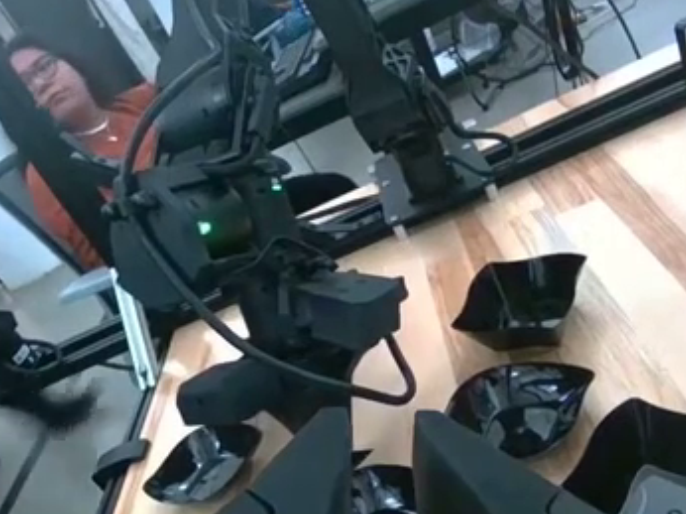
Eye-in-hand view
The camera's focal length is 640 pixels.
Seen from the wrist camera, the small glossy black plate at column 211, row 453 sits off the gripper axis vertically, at twenty-three centimetres down.
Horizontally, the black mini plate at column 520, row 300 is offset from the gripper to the right.
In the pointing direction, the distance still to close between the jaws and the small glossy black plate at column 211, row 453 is thirty-six centimetres.
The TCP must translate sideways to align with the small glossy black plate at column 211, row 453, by ten centimetres to the left.
